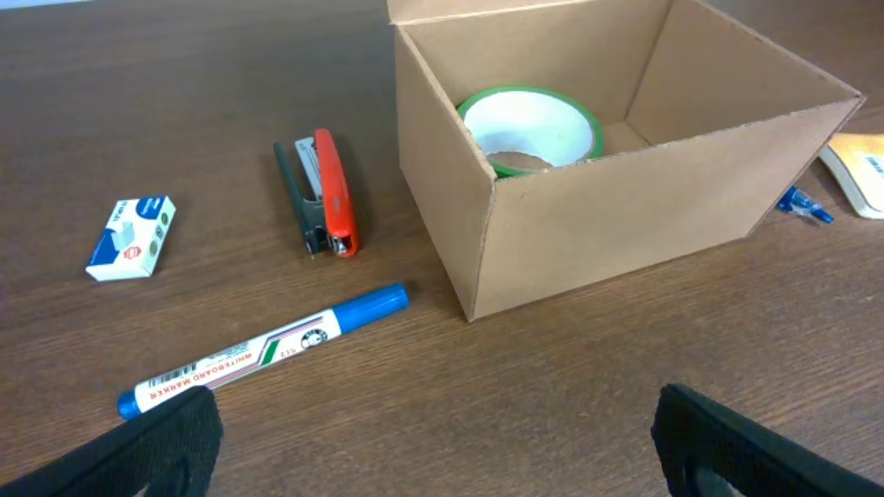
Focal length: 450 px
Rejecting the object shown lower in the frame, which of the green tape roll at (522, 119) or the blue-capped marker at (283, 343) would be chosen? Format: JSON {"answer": "the green tape roll"}
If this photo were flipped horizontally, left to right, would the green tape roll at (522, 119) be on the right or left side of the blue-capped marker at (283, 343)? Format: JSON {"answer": "left"}
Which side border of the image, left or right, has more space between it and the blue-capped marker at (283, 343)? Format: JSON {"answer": "right"}
